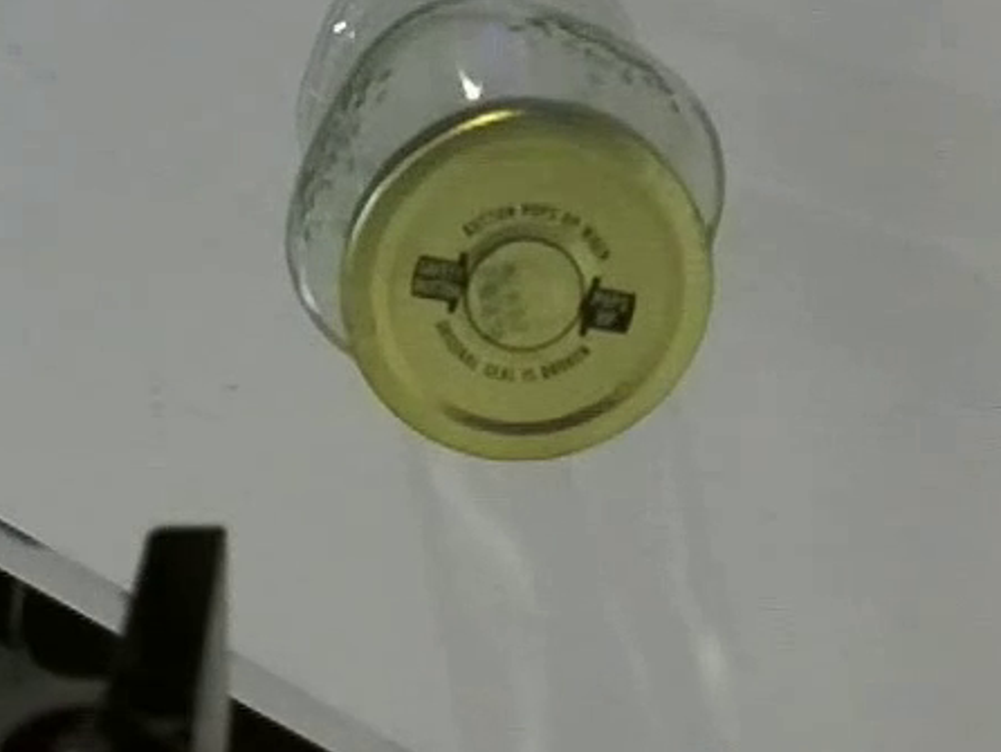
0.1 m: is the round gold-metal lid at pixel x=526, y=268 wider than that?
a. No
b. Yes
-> a
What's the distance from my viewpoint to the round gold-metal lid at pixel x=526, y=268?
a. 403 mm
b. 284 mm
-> b
